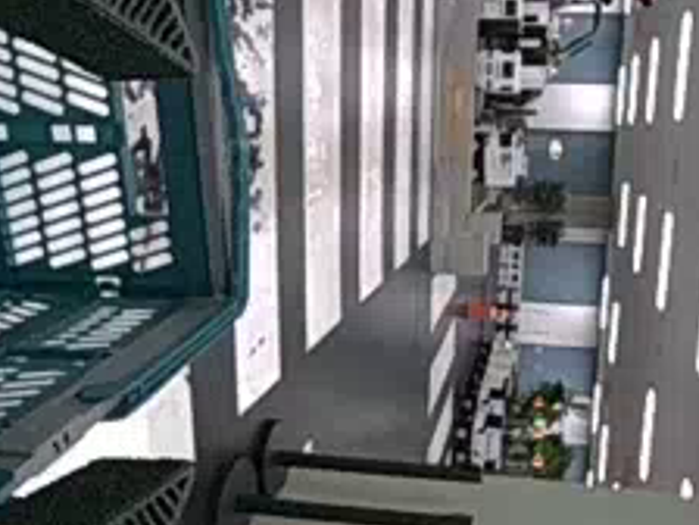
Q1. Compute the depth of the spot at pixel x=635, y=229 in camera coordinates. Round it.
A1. The depth is 1024 centimeters.

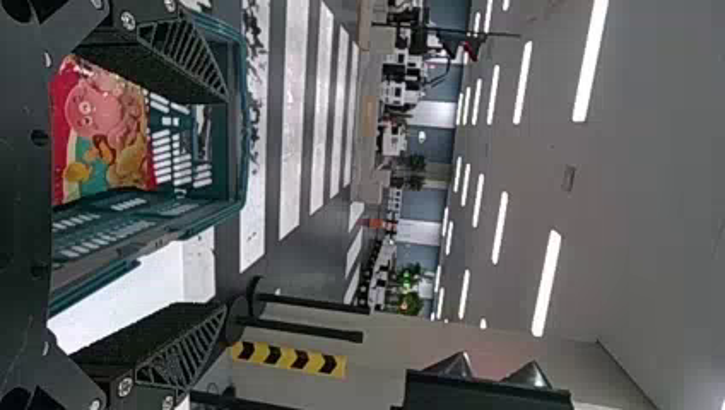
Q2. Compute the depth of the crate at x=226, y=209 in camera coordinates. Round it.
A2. The depth is 42 centimeters.

